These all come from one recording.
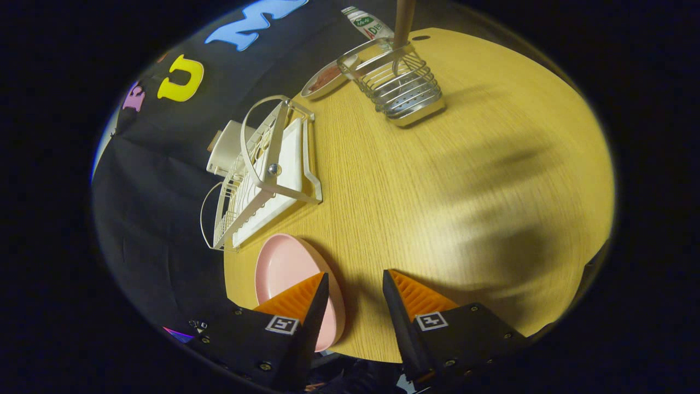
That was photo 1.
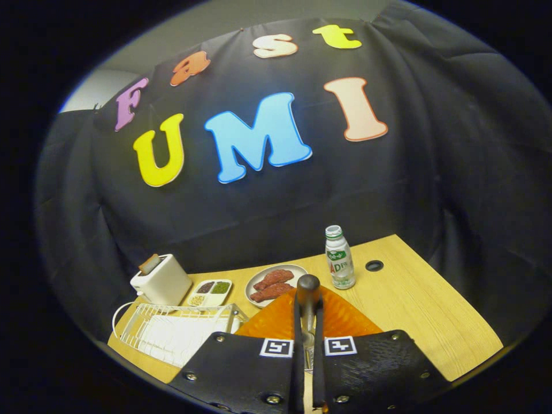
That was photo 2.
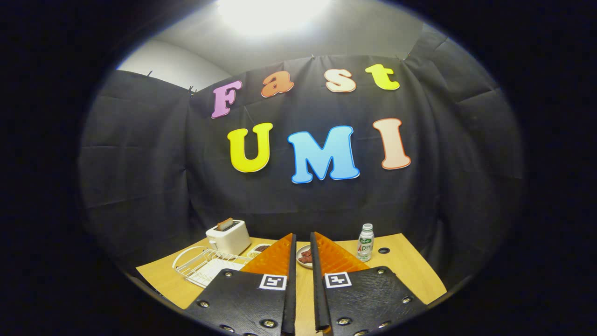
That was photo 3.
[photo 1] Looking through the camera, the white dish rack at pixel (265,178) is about 17 cm away.
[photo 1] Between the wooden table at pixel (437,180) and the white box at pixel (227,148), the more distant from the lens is the white box.
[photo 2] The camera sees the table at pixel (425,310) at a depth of 23 cm.
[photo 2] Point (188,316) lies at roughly 45 cm from the camera.
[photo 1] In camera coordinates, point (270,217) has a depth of 27 cm.
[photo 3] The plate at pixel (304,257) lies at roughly 55 cm from the camera.
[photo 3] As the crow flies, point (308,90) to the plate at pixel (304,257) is 97 cm.
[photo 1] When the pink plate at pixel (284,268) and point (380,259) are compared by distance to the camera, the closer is point (380,259).
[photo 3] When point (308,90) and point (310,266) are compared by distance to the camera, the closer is point (310,266).
